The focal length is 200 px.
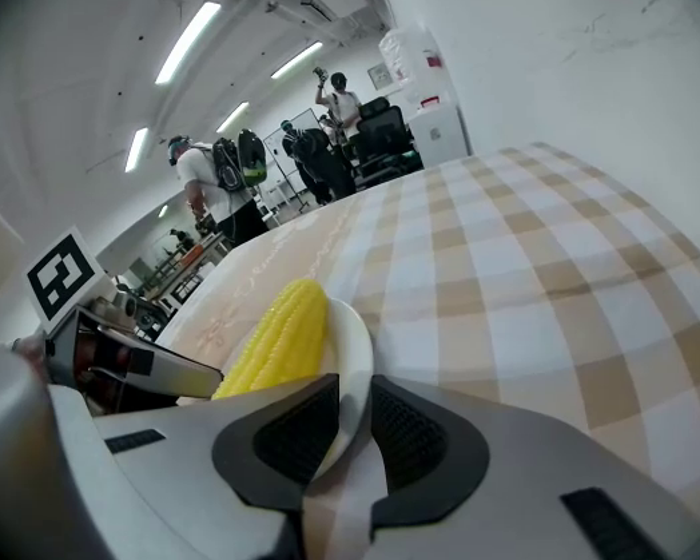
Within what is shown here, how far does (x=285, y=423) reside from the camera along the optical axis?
0.064 meters

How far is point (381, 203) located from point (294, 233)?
0.195m

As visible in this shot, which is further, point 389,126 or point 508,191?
point 389,126

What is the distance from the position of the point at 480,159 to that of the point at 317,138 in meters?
1.174

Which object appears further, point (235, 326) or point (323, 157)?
point (323, 157)

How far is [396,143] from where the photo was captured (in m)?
1.710

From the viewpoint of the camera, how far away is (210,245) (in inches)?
71.85

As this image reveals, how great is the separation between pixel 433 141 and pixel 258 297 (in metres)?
1.152

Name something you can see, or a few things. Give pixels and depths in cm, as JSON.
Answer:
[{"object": "plate", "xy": [354, 345], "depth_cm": 12.3}]

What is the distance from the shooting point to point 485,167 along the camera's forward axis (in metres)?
0.233

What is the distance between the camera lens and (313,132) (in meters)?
1.096

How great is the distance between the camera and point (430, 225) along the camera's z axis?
196 millimetres

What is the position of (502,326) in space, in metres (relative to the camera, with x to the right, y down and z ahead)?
(0.085, 0.027, 0.094)

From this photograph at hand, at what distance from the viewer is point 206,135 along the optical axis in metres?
2.872

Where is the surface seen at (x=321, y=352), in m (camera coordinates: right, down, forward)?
(-0.019, 0.048, 0.129)

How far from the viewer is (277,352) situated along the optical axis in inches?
4.47

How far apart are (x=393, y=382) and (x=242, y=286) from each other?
318mm

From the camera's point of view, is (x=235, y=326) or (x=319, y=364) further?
(x=235, y=326)
